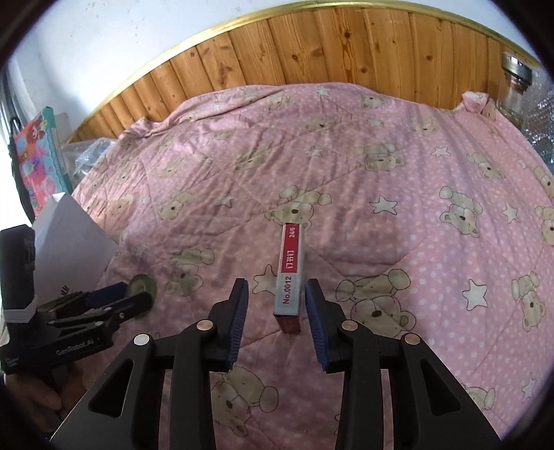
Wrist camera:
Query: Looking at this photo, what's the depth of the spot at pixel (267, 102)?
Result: 385 mm
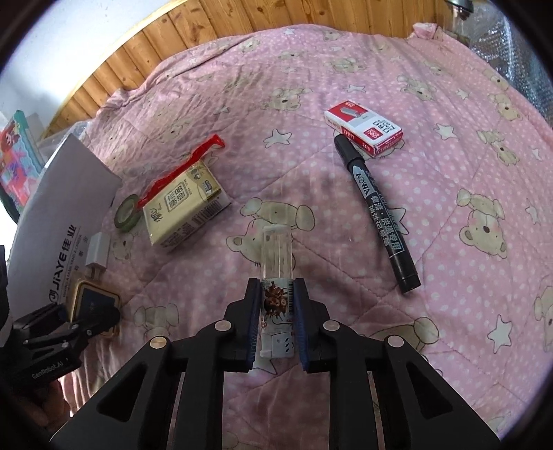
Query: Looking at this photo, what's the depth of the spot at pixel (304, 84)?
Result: 237 mm
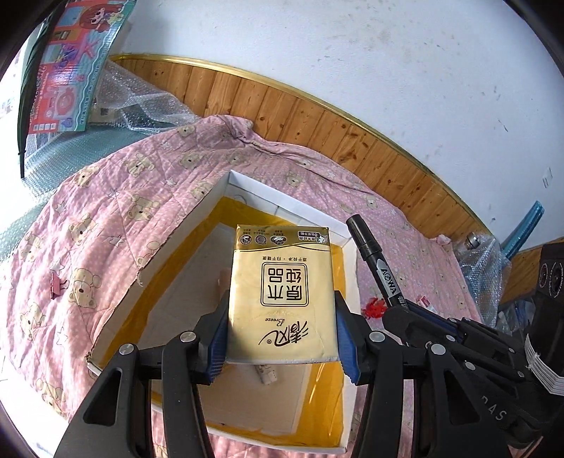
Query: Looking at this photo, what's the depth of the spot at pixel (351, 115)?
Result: 555 mm
